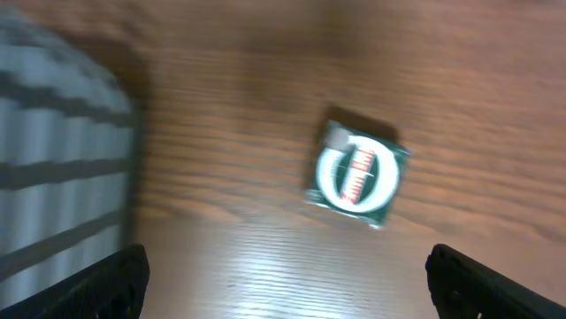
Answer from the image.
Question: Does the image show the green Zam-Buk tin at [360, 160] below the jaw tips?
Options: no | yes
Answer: no

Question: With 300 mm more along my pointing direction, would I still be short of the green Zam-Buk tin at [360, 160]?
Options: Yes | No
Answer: No

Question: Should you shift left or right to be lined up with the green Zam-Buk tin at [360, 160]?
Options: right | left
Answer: right

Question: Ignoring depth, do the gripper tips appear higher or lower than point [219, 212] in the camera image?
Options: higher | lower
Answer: lower

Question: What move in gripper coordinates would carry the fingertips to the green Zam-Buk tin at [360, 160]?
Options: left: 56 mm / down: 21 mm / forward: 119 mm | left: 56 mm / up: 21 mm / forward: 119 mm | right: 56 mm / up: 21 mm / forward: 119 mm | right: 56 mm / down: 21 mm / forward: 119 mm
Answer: right: 56 mm / down: 21 mm / forward: 119 mm

